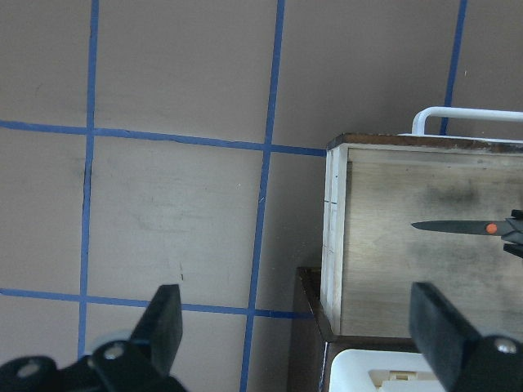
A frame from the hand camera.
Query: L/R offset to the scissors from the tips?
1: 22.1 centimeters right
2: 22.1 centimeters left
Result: 1
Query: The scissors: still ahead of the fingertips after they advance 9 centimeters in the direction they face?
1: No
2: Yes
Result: 2
